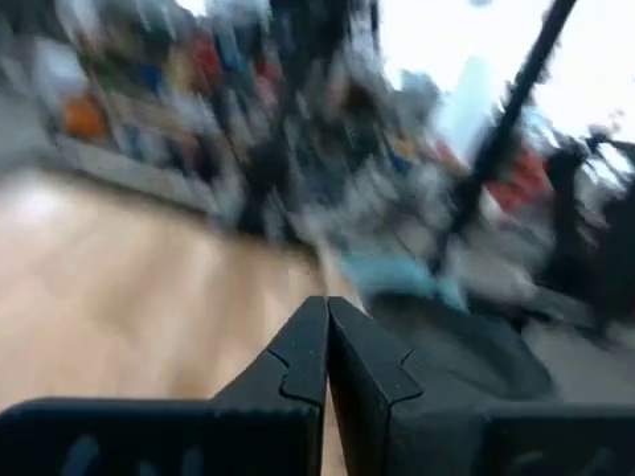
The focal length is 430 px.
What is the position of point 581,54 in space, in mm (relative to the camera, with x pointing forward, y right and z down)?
(2770, 1646, -1147)

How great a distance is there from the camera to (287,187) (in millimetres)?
749

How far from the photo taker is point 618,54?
2.705 m

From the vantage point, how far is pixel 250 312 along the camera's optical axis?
0.524 metres

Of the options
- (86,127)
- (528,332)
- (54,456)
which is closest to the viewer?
(54,456)

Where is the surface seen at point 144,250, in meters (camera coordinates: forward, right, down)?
(0.572, -0.237, 0.017)

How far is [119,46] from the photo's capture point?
11.854 feet

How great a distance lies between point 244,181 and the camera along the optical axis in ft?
2.437

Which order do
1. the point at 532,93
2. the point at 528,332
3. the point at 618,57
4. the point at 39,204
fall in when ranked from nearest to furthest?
the point at 39,204, the point at 532,93, the point at 528,332, the point at 618,57

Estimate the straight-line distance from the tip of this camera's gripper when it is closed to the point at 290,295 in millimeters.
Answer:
503

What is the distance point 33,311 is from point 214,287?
214 mm

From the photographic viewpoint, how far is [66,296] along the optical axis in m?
0.417

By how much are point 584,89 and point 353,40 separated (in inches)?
116.41

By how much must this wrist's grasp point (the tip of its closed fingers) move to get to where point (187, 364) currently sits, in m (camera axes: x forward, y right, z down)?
(0.283, -0.125, 0.098)

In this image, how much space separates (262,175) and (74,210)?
0.975 feet

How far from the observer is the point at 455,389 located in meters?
0.063

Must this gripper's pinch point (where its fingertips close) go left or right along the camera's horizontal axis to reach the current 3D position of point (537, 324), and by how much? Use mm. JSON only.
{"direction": "right", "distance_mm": 427}

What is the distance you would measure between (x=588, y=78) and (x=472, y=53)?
1.518 metres

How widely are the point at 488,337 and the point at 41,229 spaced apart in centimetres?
56.2

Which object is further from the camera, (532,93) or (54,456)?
(532,93)

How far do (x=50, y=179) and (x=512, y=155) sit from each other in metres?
0.790

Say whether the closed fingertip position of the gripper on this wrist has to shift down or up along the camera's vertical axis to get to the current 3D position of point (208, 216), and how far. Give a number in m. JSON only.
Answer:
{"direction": "up", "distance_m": 0.060}

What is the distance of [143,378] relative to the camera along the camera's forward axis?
35.5cm

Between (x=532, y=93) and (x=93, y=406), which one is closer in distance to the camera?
(x=93, y=406)

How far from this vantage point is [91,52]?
3.595 m

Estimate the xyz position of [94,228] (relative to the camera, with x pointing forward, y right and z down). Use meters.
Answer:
(0.580, -0.313, -0.014)

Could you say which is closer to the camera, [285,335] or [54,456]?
[54,456]
